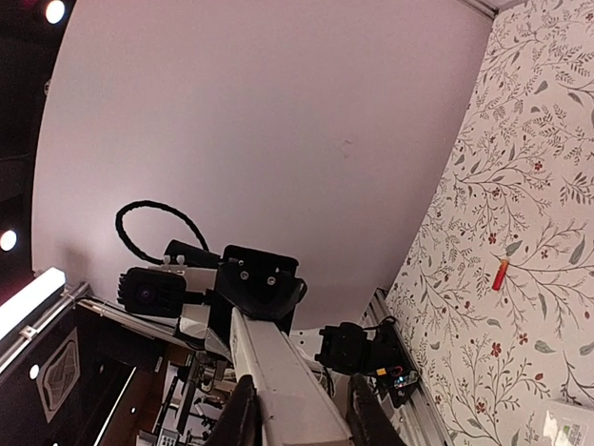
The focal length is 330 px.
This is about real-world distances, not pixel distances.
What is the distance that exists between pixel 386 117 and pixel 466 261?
1.136 ft

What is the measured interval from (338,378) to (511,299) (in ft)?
1.74

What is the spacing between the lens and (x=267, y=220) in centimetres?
70.4

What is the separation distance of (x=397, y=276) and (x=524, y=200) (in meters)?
0.36

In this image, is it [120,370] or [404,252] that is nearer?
[404,252]

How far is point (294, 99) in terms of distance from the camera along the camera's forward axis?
63.1 centimetres

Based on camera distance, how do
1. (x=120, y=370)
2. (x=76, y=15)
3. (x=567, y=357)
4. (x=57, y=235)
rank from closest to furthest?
1. (x=567, y=357)
2. (x=76, y=15)
3. (x=57, y=235)
4. (x=120, y=370)

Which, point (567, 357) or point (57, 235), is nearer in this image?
point (567, 357)

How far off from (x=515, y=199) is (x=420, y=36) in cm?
42.6

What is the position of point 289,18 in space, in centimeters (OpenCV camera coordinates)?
(-1.5, -41.8, 57.7)

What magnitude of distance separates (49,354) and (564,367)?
3.93 m

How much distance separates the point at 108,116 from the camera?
0.61 meters

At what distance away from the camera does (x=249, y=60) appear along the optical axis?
1.972 feet

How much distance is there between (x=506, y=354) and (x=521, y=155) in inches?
11.04

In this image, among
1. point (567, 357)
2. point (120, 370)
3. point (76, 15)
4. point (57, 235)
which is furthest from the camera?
point (120, 370)

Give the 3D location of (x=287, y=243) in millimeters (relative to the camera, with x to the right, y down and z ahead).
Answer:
(-20, 45, 723)

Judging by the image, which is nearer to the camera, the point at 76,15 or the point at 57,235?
the point at 76,15

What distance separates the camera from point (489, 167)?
46.7 centimetres

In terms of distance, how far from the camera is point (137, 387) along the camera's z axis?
433.4 centimetres

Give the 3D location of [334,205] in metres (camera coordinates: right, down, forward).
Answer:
(0.081, -0.038, 0.700)

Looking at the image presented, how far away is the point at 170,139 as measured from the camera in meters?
0.64

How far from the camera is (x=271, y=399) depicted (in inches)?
3.54

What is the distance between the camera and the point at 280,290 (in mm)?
242
